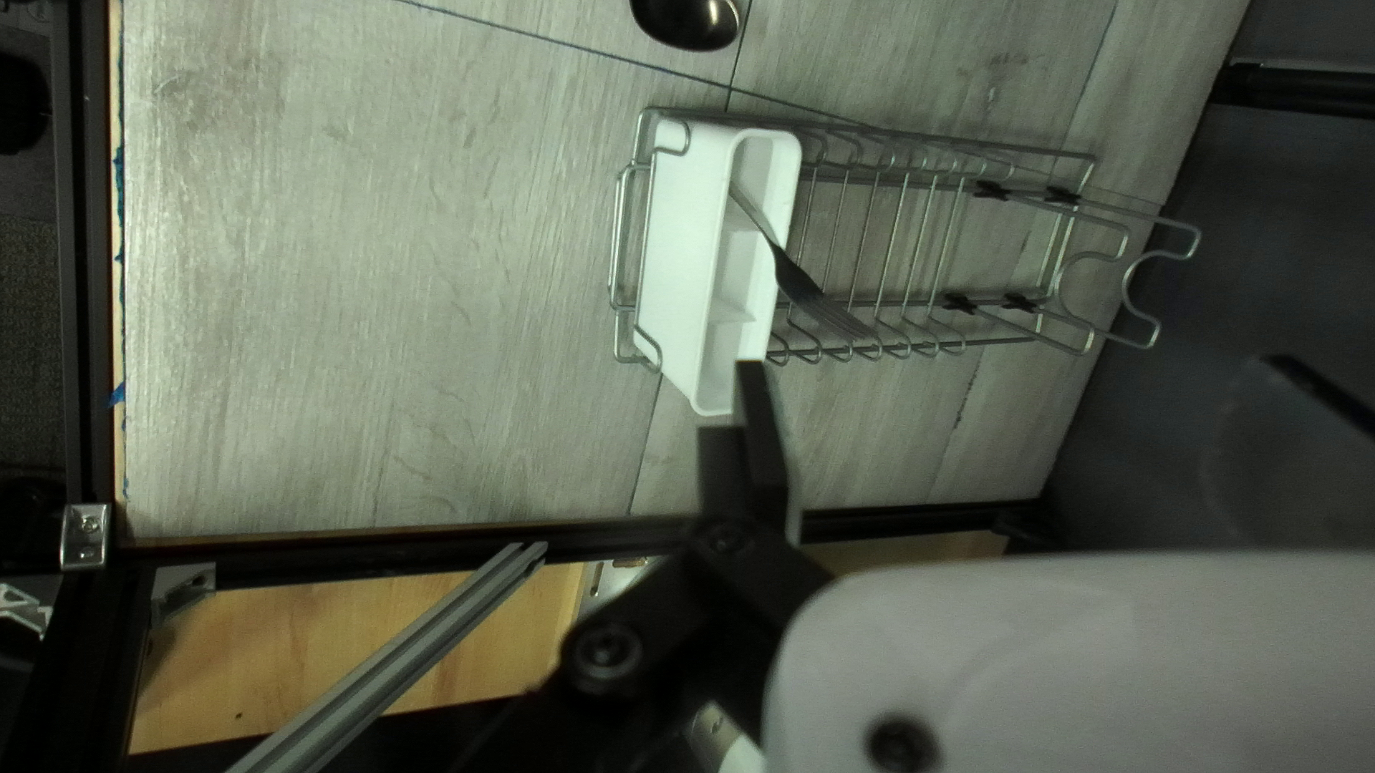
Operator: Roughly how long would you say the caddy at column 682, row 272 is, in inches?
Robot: 5.9
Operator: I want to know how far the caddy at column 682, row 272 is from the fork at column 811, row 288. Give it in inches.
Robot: 2.9
